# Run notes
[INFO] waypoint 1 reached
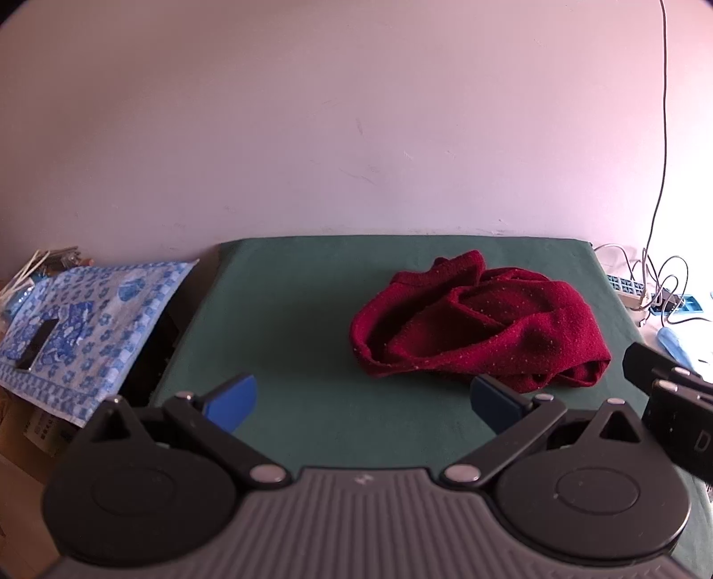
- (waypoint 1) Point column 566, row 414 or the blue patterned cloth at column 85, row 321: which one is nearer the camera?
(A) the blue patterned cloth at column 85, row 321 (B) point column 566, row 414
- B
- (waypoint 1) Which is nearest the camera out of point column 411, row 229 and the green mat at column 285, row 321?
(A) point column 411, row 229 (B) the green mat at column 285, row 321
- B
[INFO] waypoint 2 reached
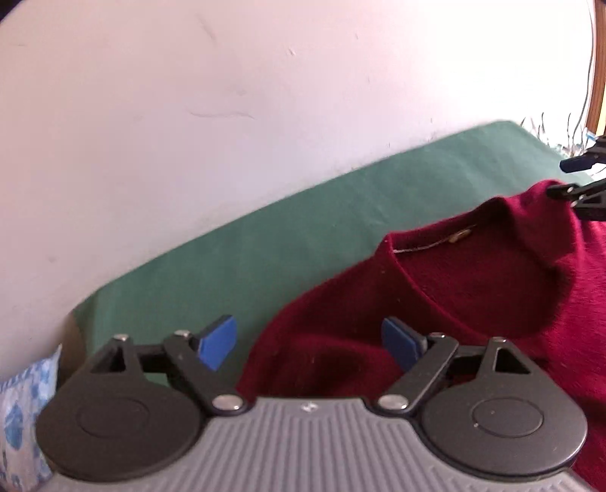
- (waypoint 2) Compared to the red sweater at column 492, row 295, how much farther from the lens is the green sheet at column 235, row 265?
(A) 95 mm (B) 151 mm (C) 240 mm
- A
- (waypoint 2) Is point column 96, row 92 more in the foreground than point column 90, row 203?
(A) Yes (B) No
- A
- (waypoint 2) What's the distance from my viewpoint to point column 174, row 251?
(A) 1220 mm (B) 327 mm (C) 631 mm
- B
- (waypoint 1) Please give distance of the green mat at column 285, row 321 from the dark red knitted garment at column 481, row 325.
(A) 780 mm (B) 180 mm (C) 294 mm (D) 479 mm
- C
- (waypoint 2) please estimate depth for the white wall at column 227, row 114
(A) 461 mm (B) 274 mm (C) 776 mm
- B
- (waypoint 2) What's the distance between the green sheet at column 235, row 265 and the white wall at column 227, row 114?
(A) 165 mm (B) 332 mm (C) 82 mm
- A
